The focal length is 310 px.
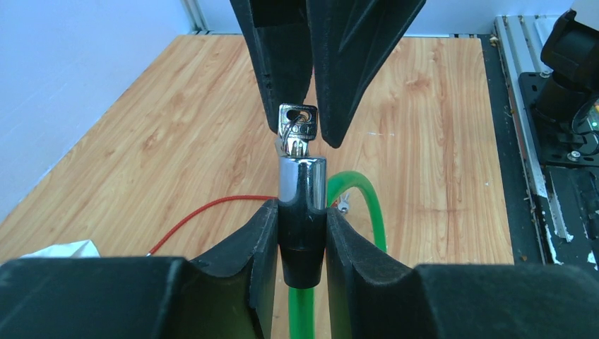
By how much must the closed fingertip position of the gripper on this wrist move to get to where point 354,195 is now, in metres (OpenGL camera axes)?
(0.067, -0.012, -0.263)

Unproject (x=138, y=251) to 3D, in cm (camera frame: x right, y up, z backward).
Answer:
(-22.0, -10.5, -40.0)

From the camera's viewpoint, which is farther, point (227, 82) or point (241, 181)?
point (227, 82)

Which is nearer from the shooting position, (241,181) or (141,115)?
(241,181)

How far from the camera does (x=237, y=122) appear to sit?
53.6 cm

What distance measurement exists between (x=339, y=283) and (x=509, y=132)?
0.489m

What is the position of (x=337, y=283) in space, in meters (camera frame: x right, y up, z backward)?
(0.009, -0.033, -0.089)

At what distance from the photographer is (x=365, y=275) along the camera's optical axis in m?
0.065

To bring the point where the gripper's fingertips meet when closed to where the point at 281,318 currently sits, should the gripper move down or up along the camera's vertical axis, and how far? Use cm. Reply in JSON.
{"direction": "down", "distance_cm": 13.9}

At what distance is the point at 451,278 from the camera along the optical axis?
34 mm

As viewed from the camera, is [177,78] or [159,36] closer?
[177,78]

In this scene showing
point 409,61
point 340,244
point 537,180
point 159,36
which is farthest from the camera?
point 159,36

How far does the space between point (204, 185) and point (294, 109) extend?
363 mm

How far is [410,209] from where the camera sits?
389 mm

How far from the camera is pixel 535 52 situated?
55.4cm

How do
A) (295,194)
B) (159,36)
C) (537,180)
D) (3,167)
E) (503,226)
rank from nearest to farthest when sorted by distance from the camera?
(295,194) → (503,226) → (537,180) → (3,167) → (159,36)

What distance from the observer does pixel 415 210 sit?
0.387m

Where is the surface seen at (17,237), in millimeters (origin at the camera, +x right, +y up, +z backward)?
(-418, -95, -439)

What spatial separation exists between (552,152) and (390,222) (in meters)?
0.244

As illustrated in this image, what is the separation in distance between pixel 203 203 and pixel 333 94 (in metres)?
0.367

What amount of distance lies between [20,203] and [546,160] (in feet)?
2.558

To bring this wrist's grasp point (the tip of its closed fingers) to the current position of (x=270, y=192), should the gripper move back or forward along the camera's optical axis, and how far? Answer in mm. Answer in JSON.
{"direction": "forward", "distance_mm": 284}

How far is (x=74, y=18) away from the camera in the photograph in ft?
1.744

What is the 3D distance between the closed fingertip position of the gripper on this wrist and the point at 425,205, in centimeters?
28.7

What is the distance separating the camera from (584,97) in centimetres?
38.9

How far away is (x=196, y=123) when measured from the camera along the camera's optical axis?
548mm

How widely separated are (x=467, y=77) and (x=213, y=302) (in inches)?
23.75
